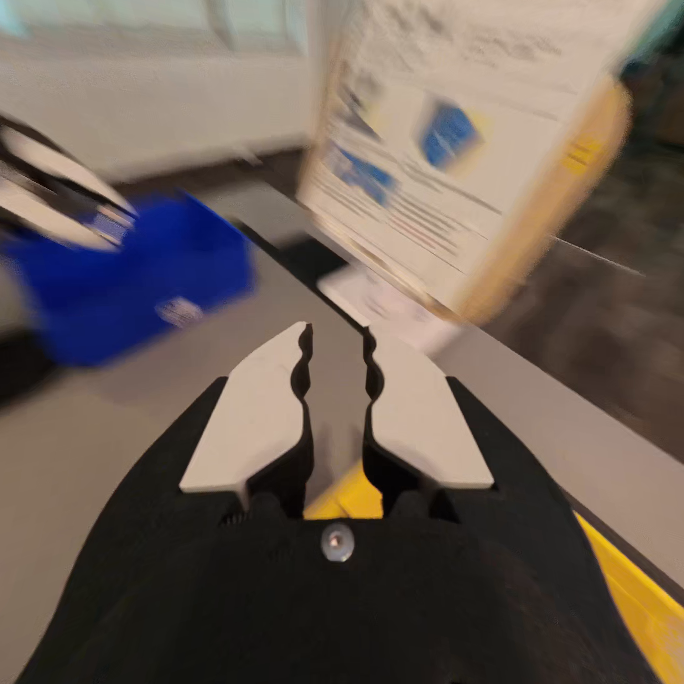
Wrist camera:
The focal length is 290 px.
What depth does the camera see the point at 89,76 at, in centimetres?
Looking through the camera, the point at 89,76 is about 189.7 cm away.

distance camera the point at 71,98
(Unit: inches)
The distance between the lens and the point at 71,98 is 74.8 in.

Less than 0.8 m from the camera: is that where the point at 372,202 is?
Yep.

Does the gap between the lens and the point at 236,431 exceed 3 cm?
Yep.

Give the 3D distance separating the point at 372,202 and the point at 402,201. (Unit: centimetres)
Measured point to point, the point at 372,202 and the point at 402,201 are 4.5 cm apart.

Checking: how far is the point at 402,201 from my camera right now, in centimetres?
The range from the camera to the point at 402,201 is 34.5 cm.

